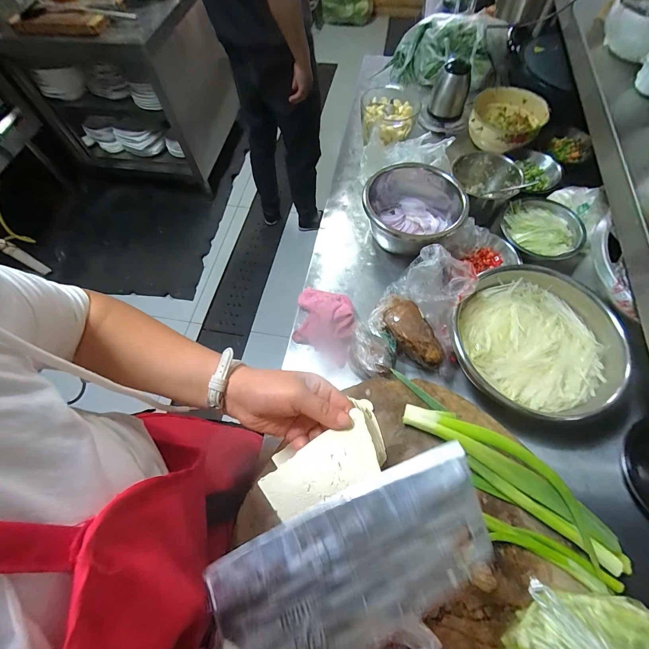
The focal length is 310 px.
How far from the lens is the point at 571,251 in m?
0.643

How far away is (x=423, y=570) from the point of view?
0.609 ft

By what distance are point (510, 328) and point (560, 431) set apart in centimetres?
20.6

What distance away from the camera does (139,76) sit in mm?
1301

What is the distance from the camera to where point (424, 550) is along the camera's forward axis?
0.619ft

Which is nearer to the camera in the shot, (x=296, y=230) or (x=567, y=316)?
(x=567, y=316)

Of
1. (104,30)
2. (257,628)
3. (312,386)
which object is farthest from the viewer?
(104,30)

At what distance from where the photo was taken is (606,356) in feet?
1.674

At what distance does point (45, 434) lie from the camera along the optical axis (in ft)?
0.532

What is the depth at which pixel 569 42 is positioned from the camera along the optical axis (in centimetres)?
83.1

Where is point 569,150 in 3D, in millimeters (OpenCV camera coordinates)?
(668, -475, 840)

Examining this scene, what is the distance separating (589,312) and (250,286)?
1.352 meters

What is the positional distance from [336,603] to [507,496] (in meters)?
0.299

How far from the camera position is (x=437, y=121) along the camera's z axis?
917 millimetres

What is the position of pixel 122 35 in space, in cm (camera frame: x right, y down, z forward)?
(-84.3, -120.9, 128.6)

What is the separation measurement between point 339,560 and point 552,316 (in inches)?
22.02

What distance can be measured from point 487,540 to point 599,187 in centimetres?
80.9

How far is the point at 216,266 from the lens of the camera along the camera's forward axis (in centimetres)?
164.6

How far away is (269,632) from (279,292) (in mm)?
1447

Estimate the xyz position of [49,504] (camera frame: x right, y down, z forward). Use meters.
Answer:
(-0.136, 0.089, 0.152)

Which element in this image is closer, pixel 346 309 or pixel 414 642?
pixel 414 642

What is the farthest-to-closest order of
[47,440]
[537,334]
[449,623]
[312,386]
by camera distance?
1. [537,334]
2. [449,623]
3. [312,386]
4. [47,440]

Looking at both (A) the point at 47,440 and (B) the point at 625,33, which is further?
(B) the point at 625,33
